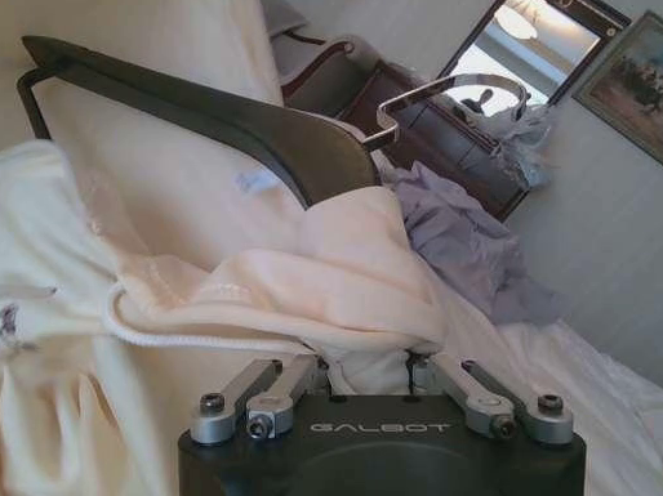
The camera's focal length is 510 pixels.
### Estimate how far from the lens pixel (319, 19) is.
approximately 3.54 meters

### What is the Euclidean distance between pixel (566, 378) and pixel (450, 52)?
approximately 2.82 meters

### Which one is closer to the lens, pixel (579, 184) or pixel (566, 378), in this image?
pixel (566, 378)

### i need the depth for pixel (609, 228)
approximately 3.01 meters

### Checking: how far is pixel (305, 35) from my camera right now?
approximately 3.59 meters

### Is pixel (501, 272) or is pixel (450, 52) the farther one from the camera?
pixel (450, 52)

